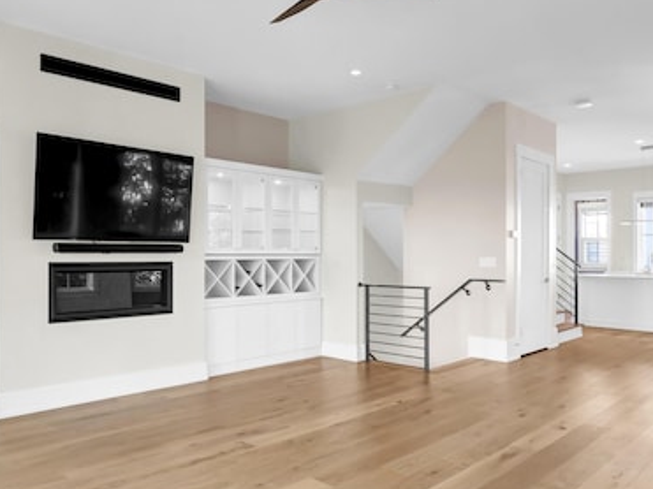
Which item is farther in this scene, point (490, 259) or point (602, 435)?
point (490, 259)

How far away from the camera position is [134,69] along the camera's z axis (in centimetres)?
518

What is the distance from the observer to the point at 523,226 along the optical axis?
22.9 feet

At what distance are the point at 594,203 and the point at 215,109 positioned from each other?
8575 millimetres

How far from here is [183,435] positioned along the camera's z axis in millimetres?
3917

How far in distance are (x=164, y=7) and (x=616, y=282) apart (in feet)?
26.9

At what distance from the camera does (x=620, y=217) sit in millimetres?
11367

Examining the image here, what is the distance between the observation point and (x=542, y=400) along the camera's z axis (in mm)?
4806

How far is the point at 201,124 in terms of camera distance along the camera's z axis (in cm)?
569

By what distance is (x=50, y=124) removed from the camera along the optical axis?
464 cm

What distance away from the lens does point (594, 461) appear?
3.35 metres

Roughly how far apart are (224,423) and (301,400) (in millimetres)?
861

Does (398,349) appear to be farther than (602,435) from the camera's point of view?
Yes

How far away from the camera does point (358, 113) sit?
22.1ft

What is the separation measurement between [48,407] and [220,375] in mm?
1742

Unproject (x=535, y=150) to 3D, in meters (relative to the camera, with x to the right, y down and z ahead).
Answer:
(2.67, -1.19, 7.26)

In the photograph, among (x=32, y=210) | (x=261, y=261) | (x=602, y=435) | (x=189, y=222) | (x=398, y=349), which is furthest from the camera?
(x=398, y=349)

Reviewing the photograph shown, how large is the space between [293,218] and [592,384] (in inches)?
143

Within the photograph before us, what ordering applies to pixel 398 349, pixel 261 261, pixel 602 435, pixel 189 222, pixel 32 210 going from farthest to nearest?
1. pixel 398 349
2. pixel 261 261
3. pixel 189 222
4. pixel 32 210
5. pixel 602 435

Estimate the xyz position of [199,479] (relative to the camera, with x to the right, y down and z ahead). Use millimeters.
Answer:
(-711, 1324, 3138)

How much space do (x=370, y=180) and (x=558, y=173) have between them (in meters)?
6.78

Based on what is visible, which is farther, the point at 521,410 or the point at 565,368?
the point at 565,368

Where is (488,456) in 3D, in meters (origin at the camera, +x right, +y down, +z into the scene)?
(1.00, 1.32, 3.46)
